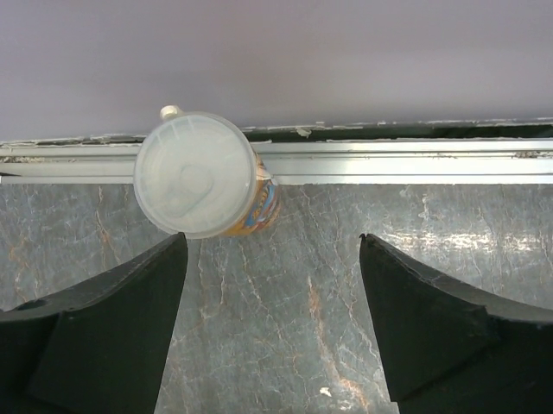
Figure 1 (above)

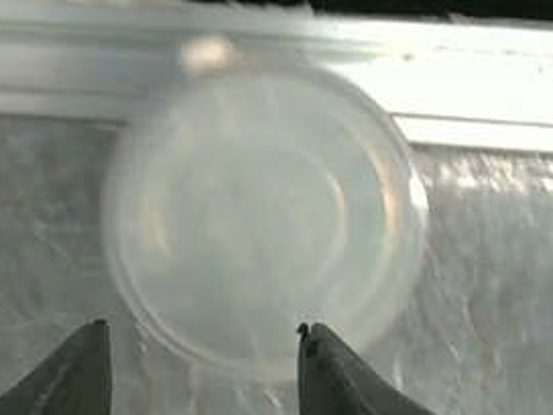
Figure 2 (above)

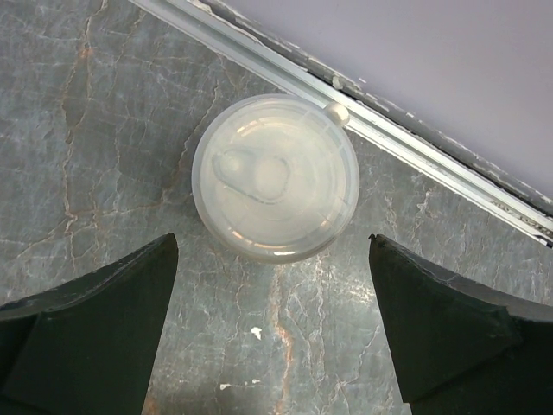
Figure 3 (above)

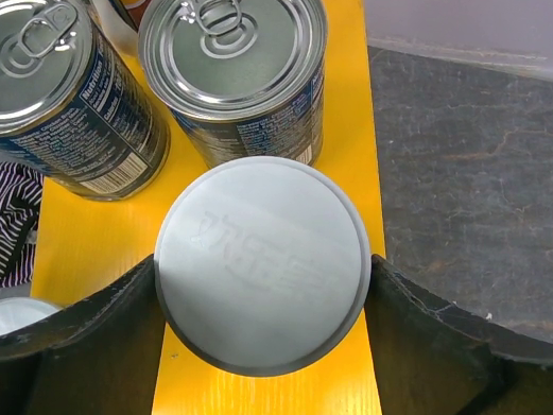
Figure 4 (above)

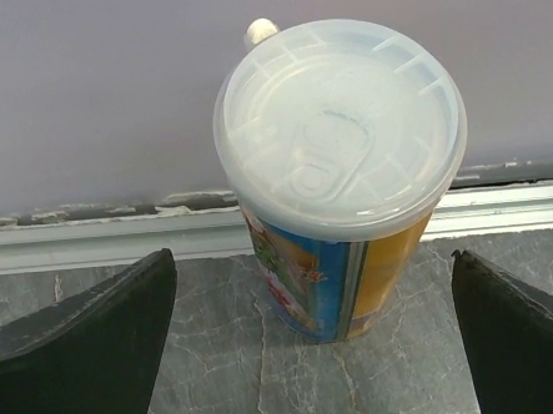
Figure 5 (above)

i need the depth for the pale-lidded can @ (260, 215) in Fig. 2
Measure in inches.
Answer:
6.3
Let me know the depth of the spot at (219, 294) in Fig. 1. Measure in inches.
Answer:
12.2
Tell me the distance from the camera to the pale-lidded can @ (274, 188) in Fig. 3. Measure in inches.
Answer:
5.1
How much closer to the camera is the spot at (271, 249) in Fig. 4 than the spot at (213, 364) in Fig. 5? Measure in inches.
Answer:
4.7
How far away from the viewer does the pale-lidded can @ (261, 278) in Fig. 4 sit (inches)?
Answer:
4.7
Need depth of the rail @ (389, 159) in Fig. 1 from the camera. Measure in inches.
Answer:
13.6
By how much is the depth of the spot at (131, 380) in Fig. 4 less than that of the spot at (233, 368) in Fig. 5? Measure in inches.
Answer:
5.3
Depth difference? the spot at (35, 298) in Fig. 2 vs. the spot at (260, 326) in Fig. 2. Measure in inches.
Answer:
5.6
